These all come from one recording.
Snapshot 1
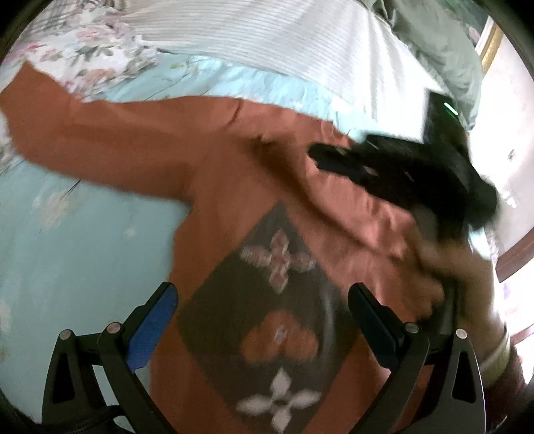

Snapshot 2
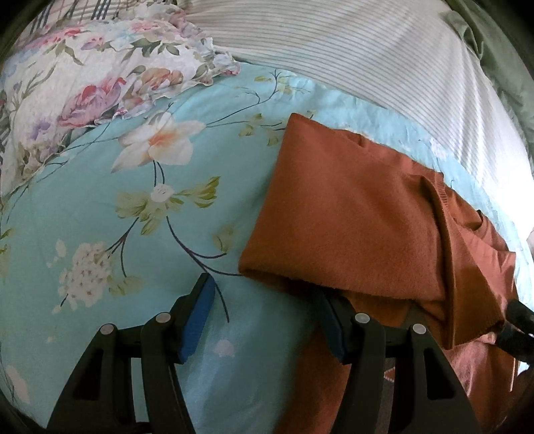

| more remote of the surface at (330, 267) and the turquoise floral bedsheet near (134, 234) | the turquoise floral bedsheet near (134, 234) |
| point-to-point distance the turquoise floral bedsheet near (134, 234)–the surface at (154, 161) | 8 cm |
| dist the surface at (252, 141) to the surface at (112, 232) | 15 cm |
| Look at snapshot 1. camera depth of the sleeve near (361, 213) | 26 cm |
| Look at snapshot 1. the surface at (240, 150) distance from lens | 24 cm |
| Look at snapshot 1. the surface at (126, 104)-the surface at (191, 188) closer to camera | the surface at (191, 188) |
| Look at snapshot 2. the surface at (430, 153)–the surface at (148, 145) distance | 44 cm |
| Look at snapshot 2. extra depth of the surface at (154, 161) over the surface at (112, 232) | 5 cm |
